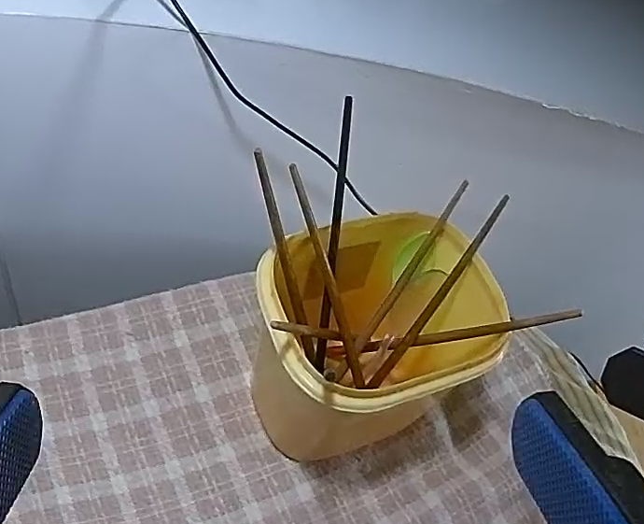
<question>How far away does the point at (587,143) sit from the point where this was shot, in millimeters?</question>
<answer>447</answer>
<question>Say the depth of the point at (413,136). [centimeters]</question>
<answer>43.9</answer>
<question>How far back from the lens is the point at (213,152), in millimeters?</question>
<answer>452</answer>
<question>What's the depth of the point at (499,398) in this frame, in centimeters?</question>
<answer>44.9</answer>
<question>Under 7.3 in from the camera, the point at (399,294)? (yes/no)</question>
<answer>no</answer>
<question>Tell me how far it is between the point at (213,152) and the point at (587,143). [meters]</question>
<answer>0.316</answer>
